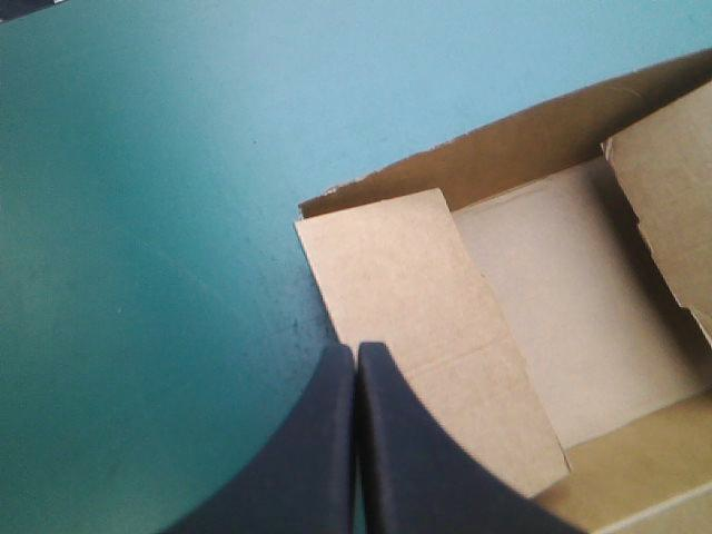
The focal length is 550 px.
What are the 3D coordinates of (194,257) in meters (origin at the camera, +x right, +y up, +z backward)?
(-0.116, -0.013, -0.405)

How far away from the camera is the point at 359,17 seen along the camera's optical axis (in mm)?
456

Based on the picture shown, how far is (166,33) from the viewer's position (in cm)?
45.7

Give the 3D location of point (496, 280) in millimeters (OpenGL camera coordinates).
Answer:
(102, -29, -386)

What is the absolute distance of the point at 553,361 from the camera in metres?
0.372

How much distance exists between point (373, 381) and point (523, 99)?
384mm

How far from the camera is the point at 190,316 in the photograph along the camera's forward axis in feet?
1.292

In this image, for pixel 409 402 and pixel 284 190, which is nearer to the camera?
pixel 409 402

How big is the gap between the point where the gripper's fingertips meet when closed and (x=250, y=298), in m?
0.287

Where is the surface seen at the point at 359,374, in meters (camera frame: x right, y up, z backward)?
(0.002, -0.025, -0.102)

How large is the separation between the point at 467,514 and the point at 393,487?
0.010 meters

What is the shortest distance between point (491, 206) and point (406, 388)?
32.5 centimetres

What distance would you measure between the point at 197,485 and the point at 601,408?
0.270 meters

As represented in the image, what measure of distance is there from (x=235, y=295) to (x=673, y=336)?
0.304 meters

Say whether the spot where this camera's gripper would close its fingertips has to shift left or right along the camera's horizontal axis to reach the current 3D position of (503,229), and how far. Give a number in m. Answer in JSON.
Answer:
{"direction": "right", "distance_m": 0.107}

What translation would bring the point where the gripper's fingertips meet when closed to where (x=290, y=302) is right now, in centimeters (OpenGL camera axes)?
(-4.5, -1.4, -27.6)

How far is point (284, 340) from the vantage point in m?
0.388

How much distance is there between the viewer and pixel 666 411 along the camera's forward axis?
14.10 inches

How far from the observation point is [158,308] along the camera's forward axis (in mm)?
396

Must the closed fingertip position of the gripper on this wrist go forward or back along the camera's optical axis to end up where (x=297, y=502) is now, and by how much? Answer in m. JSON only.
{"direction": "back", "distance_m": 0.056}

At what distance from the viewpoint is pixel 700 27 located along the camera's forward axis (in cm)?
44.7

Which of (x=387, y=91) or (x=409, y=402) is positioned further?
(x=387, y=91)

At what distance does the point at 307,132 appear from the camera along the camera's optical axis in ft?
1.414

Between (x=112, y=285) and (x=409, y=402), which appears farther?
(x=112, y=285)

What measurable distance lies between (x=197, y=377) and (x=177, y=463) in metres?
0.056
